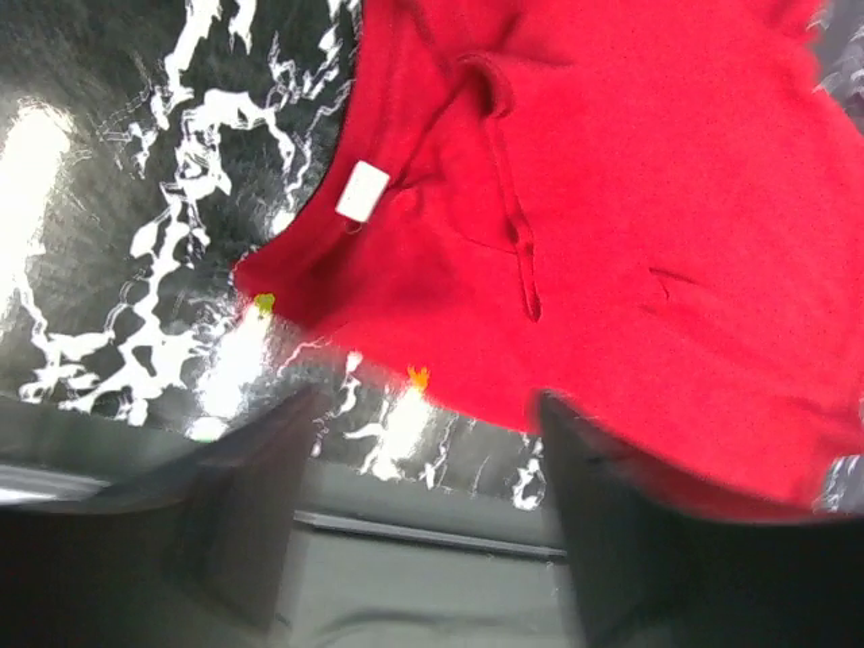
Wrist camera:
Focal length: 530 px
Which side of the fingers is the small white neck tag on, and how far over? 1.2 inches left
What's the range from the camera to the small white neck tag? 10.0 inches
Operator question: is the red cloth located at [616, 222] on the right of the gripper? yes
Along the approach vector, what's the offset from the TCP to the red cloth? 7.4 inches
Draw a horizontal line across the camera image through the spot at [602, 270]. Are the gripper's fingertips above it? no
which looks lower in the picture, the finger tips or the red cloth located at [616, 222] the finger tips
